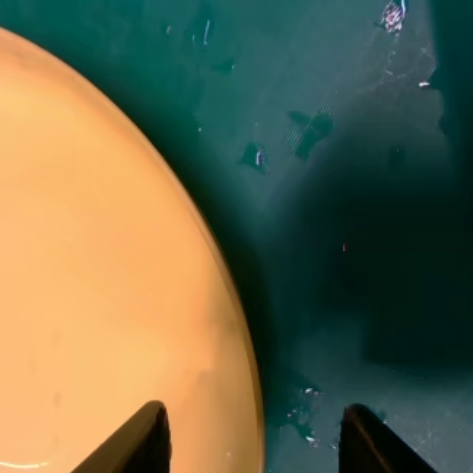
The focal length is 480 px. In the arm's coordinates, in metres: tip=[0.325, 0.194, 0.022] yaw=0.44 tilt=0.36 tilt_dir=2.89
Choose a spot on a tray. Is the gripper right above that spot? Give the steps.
Tray: at (346, 113)
Going straight down, the gripper lands at: (284, 368)
Offset right in the image ~ 0.012 m
Offset up in the image ~ 0.064 m
Image right, in the arm's axes = (cos(yaw), sin(yaw)) = (cos(0.44), sin(0.44)) = (0.905, 0.426)
Image up, in the arm's axes = (-sin(yaw), cos(yaw)) = (-0.426, 0.905)
Move = offset right * image right + offset up * image up = 0.012 * (0.905, 0.426) + 0.064 * (-0.426, 0.905) = (-0.016, 0.063) m
Goal = tip + move = (0.325, 0.194) + (-0.016, 0.063) = (0.309, 0.257) m
Length of the move = sqrt((-0.016)**2 + 0.063**2) = 0.065 m
Lined up (within 0.02 m)? 0.065 >= 0.02, so no
